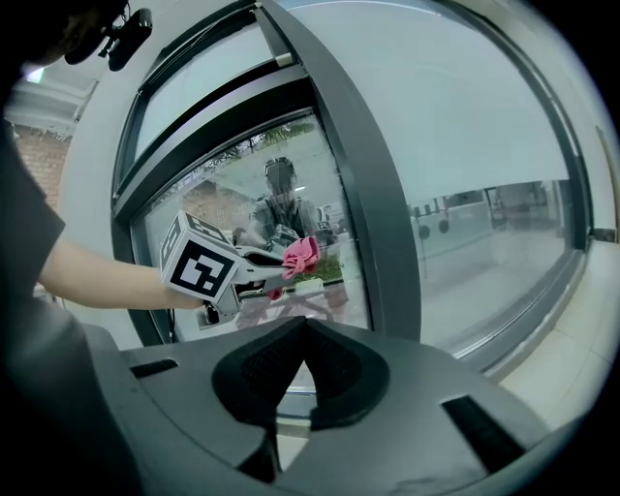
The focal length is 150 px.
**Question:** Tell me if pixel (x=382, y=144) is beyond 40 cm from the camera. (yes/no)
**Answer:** no

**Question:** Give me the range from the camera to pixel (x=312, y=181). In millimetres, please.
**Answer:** ~320 mm

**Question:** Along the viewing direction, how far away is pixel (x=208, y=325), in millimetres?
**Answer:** ~170 mm

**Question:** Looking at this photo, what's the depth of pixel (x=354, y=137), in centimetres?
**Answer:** ~17.4 cm

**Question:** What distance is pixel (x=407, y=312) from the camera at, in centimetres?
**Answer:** ~18.4 cm

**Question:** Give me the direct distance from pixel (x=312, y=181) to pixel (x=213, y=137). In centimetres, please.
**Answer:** ~27.6 cm

